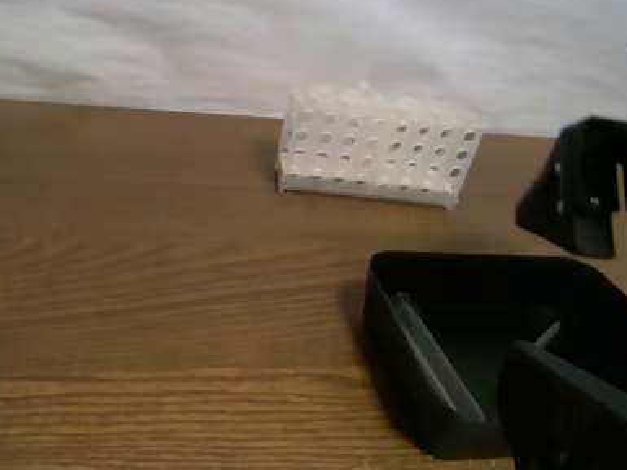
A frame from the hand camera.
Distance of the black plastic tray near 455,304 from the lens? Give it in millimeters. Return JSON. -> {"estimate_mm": 388}
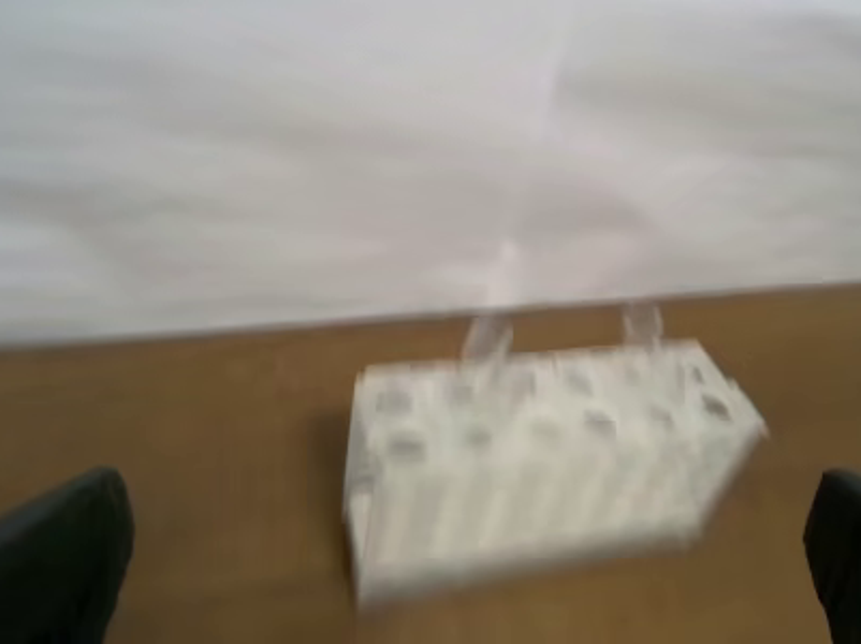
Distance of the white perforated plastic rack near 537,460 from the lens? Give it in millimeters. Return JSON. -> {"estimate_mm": 304}
